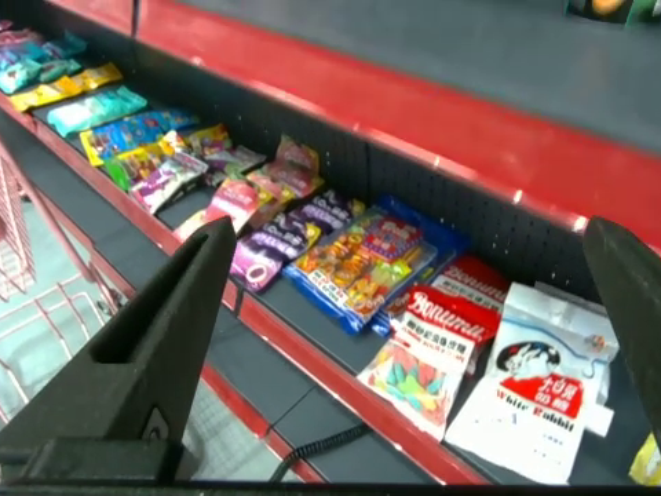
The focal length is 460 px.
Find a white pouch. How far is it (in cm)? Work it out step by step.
Location: (539, 372)
Endpoints: (510, 468), (584, 302)
Size in pixels = √((584 - 510)² + (468 - 302)²) = 182 px
Actual size ≈ 22.3 cm
Distance from the camera = focal length · actual size / size in pixels = 460 · 22.3 / 182 = 56.4 cm
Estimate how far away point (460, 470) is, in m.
0.50
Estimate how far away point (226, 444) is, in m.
1.03
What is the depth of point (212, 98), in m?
1.03
